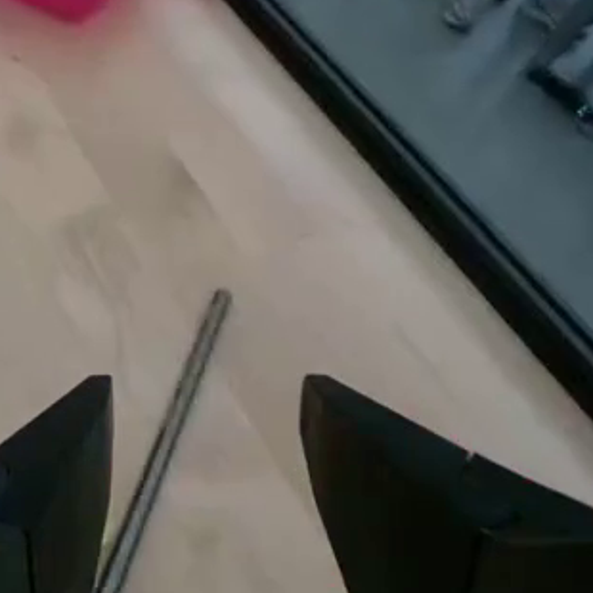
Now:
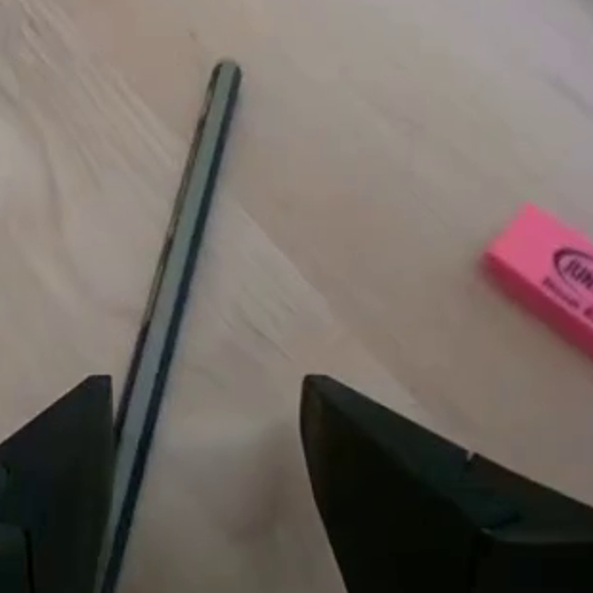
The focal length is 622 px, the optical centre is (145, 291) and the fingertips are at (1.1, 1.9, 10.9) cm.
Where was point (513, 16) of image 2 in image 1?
[390, 287]
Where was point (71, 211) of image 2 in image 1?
[130, 359]
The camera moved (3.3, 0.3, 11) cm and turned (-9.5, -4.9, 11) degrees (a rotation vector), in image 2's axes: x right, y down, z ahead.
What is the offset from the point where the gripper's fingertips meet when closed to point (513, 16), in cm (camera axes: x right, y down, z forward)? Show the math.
Same point in image 1: (390, 287)
Lens distortion: small
Without the rotation = (390, 287) rotated by (9.5, 4.9, -11) degrees = (444, 126)
Disparity in y = 126 - 16 = 110 px
Pixels from centre = 126 - 291 = -165 px
Depth = (focal length * move down - pixels from centre * move ahead) / disparity = (622 * 0.3 - (-165) * 11) / 110 = (186.6 - (-1815)) / 110 = 2001.6 / 110 = 18.2 cm
Right of the camera ≈ 10.9 cm
Down from the camera ≈ -8.2 cm
From the fingertips = (right, down, depth) - fingertips = (10.9, -8.2, 18.2) - (1.1, 1.9, 10.9) = (9.8, -10.1, 7.3) cm
Between the fingers? no
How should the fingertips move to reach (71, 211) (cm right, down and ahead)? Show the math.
Same point in image 1: (130, 359)
Lens distortion: small
Without the rotation = (130, 359) rotated by (9.5, 4.9, -11) degrees = (186, 253)
Disparity in x = 186 - 71 = 115 px
Pixels from centre = 186 - 145 = 41 px
Depth = (focal length * move right - pixels from centre * move ahead) / disparity = (622 * 3.3 - 41 * 11) / 115 = (2052.6 - 451) / 115 = 1601.6 / 115 = 13.9 cm
Right of the camera = (x - centre x) * depth / focal length = (71 - 145) * 13.9 / 622 = -1.7 cm
Down from the camera = (y - centre y) * depth / focal length = (211 - 291) * 13.9 / 622 = -1.8 cm
From the fingertips = (right, down, depth) - fingertips = (-1.7, -1.8, 13.9) - (1.1, 1.9, 10.9) = (-2.8, -3.7, 3.0) cm
Between the fingers? no
